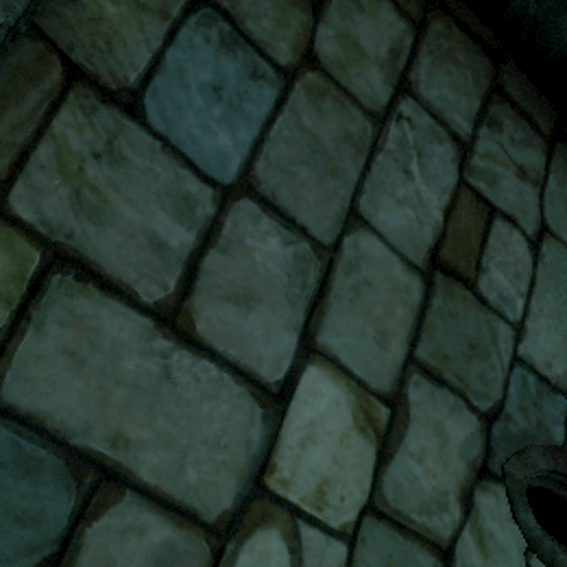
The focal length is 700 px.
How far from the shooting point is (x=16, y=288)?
1.34 meters

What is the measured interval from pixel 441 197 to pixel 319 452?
0.94 metres

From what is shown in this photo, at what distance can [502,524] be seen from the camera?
2036 mm

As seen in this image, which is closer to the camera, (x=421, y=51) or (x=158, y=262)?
(x=158, y=262)

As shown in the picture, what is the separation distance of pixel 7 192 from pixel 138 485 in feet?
2.17

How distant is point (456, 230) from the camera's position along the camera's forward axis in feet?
7.39

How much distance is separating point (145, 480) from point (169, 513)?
0.29 feet

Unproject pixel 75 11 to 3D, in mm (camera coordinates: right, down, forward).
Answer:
(-484, -613, 1605)

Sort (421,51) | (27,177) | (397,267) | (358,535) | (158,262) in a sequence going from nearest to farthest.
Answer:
1. (27,177)
2. (158,262)
3. (358,535)
4. (397,267)
5. (421,51)

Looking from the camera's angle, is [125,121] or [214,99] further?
[214,99]

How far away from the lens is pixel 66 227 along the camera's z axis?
1444mm

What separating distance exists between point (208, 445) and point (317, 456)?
1.03 ft

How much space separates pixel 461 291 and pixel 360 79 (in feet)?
2.25

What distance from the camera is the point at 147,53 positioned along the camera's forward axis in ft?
5.56

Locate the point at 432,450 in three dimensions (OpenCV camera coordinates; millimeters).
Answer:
(391, 460, 1938)

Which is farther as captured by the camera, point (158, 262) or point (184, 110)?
point (184, 110)

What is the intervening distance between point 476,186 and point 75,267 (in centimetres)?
143

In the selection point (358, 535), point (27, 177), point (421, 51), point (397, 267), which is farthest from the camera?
point (421, 51)

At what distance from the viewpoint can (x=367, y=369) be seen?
1873 millimetres

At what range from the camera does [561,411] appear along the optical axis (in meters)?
2.33

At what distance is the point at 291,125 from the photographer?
194 centimetres

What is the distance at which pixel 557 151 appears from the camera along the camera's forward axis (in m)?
2.72

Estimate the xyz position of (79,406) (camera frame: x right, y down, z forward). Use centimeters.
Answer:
(-42, 25, 136)
